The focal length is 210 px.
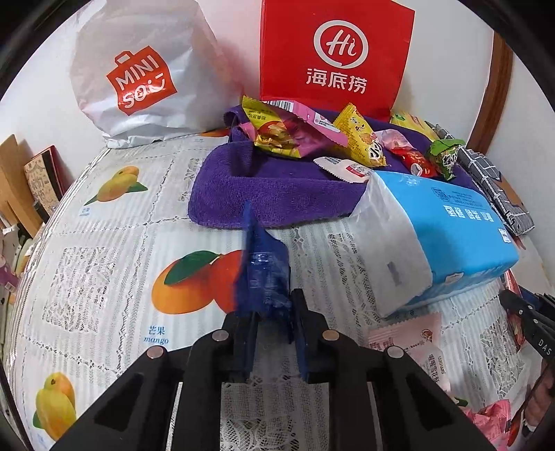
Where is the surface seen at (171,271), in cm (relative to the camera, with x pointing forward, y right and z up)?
(13.3, -7.0, -2.1)

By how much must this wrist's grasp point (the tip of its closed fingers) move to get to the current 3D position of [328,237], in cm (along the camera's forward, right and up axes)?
(3.1, 4.2, 3.7)

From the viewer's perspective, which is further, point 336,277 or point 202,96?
point 202,96

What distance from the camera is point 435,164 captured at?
0.721ft

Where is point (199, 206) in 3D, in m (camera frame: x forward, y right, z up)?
(0.151, -0.055, 0.026)

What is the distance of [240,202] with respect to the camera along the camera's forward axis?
0.145 meters

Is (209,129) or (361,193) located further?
(209,129)

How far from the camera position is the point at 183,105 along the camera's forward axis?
0.227 metres

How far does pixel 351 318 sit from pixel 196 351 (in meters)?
0.096

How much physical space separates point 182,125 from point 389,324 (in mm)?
334

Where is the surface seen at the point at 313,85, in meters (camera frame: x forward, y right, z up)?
(0.255, 0.060, 0.233)

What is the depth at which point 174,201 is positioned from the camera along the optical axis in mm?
178

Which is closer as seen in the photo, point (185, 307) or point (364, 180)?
point (185, 307)

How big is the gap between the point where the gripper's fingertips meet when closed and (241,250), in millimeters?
40

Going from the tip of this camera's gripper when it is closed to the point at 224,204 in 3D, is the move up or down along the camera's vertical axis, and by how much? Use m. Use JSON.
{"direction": "up", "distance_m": 0.060}

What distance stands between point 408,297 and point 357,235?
74mm

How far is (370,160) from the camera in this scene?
19.4 centimetres

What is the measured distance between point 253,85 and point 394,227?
380 millimetres

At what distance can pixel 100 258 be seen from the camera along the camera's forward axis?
13.3cm

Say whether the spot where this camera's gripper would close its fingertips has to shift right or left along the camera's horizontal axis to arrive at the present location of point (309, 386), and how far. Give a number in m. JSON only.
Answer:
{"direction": "right", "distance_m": 0.019}

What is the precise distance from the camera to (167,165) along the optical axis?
216mm

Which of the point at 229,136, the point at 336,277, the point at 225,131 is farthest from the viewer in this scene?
the point at 225,131

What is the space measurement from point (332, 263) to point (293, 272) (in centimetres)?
3.0

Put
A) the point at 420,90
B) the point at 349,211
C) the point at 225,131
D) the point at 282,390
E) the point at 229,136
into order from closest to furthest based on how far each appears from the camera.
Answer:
the point at 282,390, the point at 349,211, the point at 229,136, the point at 225,131, the point at 420,90

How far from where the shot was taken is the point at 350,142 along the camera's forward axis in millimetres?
204

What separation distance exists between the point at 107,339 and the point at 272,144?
221 mm

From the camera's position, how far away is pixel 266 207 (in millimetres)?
147
